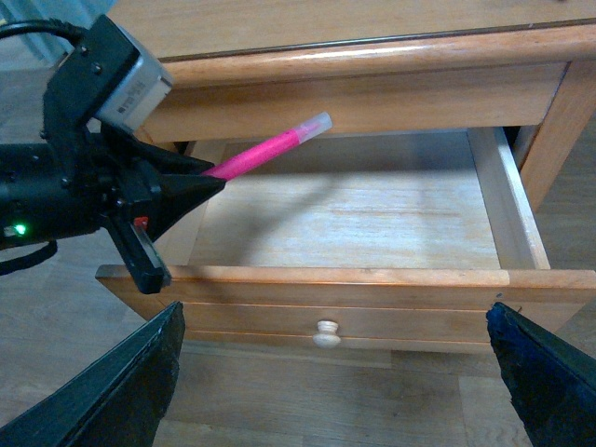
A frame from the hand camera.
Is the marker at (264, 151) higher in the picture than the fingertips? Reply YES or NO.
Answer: YES
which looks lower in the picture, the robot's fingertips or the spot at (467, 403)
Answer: the spot at (467, 403)
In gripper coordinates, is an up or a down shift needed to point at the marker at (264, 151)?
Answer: down
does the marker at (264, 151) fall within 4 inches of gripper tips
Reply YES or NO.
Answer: NO
